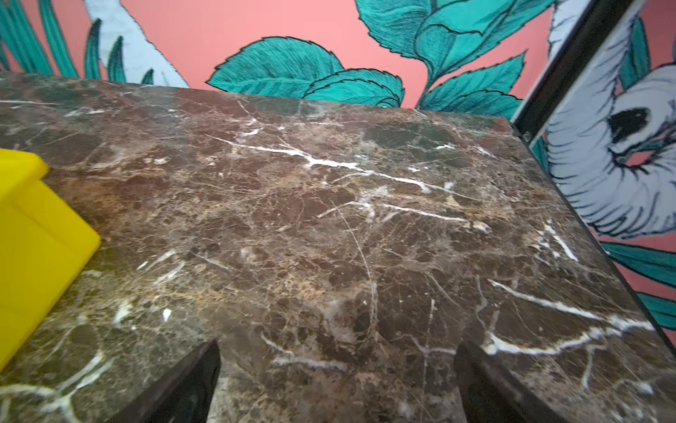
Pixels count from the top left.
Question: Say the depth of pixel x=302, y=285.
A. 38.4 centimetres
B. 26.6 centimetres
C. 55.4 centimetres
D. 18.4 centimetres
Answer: D

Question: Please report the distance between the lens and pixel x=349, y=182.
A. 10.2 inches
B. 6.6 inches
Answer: A

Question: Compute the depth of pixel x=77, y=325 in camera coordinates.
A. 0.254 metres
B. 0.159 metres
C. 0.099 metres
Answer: B

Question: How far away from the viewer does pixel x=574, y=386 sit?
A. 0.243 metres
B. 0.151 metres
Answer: B

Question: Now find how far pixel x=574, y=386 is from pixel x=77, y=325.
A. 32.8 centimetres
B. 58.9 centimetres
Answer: A

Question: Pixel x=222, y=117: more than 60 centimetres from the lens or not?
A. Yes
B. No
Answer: B

